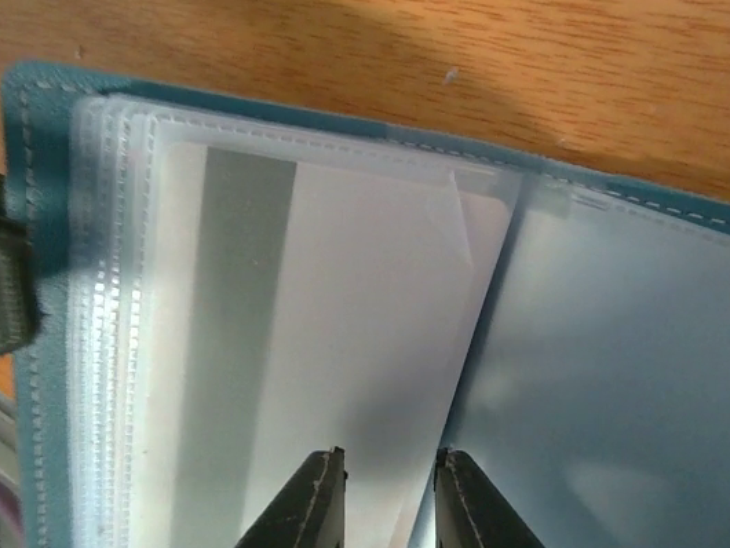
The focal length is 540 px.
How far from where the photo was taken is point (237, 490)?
0.100 metres

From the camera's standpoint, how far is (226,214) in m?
0.081

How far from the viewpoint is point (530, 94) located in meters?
0.094

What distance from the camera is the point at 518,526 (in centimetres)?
6.3

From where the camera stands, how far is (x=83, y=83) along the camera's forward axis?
0.257ft

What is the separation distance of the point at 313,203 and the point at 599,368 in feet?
0.168

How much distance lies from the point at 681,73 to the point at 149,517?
0.120 meters

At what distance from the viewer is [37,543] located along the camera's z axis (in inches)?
4.07

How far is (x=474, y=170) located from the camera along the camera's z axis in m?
0.083

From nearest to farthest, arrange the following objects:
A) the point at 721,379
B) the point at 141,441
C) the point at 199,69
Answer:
1. the point at 721,379
2. the point at 141,441
3. the point at 199,69

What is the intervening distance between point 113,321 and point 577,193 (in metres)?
0.076

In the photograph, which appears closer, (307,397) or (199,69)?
(307,397)

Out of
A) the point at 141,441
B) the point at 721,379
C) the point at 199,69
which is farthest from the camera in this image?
the point at 199,69

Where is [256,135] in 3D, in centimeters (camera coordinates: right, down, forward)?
(-1.5, -2.0, 7.9)

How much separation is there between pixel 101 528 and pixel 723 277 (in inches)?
4.53

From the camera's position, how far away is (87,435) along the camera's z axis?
0.095 meters

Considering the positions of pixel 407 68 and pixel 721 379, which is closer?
pixel 721 379

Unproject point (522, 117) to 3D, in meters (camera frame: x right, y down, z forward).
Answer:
(0.028, -0.028, 0.095)

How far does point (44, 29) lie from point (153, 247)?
10.7cm

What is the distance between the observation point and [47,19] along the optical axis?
149mm

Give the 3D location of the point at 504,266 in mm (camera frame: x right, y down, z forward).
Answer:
(24, -1, 91)

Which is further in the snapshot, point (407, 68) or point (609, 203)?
point (407, 68)

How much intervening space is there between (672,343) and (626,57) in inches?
1.81
